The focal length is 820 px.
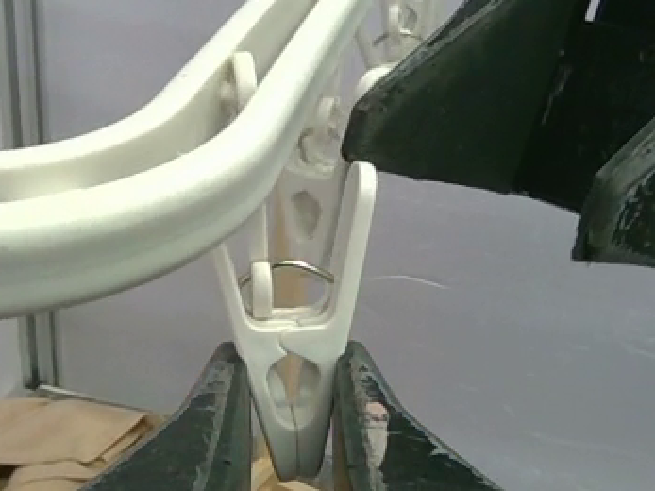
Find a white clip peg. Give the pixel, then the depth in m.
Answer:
[301, 342], 0.128 m

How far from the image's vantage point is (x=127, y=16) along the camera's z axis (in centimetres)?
67.6

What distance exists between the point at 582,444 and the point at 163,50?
49.1cm

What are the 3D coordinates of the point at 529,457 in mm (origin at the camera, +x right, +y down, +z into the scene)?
(178, 188, 724)

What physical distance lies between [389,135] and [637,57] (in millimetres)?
80

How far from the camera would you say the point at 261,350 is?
128 mm

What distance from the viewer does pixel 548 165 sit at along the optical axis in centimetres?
22.4

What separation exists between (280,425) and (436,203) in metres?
0.548

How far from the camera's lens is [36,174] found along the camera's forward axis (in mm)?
87

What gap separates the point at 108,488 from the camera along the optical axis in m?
0.083

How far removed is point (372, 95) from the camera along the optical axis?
17.3 centimetres

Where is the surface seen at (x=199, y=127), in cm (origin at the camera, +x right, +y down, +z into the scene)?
(-1.7, -1.6, 11.0)

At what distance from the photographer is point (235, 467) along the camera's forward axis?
0.310 feet

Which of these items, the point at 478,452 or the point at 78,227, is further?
the point at 478,452

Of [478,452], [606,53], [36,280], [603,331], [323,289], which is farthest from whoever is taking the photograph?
[478,452]

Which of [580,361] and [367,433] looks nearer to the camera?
[367,433]

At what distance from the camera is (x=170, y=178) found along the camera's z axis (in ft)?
0.310
